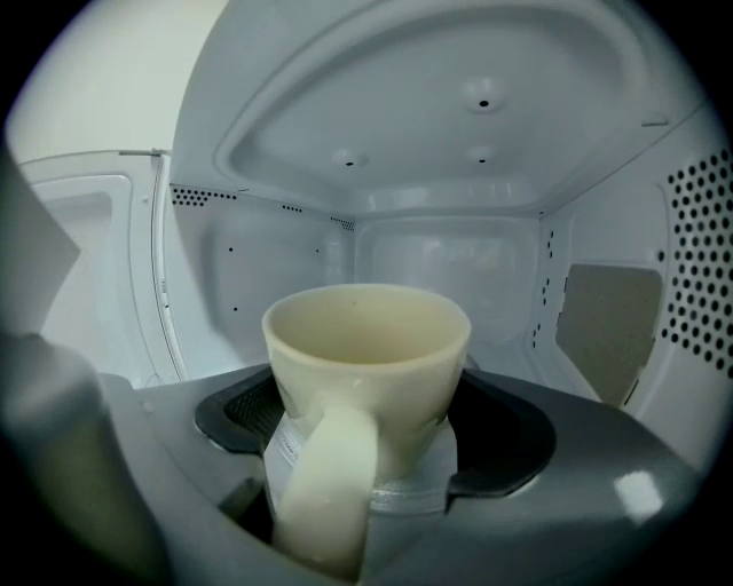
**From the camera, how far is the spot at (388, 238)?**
279 mm

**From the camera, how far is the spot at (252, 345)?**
172 mm

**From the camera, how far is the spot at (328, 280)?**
283 mm

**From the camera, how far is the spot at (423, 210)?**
211 mm

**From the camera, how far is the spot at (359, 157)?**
130 mm

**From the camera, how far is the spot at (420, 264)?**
258 mm

